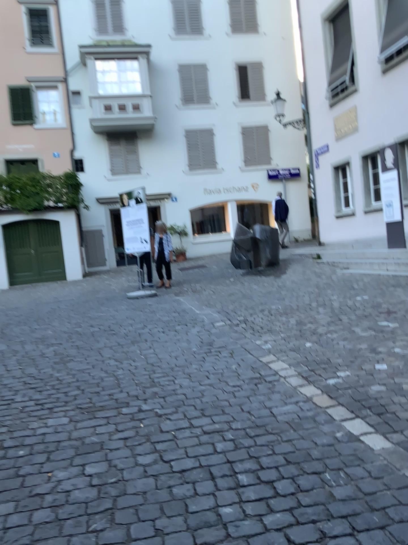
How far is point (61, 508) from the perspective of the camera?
2129 millimetres

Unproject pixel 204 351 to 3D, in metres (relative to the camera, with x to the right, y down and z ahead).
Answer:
(0.01, 0.85, 4.55)

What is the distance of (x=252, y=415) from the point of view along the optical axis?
2.96 metres

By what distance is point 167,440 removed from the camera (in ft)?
8.87

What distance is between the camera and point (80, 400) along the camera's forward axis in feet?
11.4

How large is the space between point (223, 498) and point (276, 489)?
0.26 meters

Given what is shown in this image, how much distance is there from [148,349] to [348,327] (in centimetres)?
210

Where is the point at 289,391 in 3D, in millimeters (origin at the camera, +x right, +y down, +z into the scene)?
(626, 911, 3291)

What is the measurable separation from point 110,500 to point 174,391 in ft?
4.51

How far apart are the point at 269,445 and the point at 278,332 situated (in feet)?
7.88

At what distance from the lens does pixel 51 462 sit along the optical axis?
2.56 metres

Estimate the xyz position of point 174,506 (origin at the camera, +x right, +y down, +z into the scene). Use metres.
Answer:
(-0.13, 1.11, 2.08)

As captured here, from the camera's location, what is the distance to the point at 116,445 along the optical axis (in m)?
2.70

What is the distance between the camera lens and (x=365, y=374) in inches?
135

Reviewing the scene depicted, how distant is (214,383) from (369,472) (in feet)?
5.21

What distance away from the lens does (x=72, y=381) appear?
156 inches

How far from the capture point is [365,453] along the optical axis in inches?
93.7
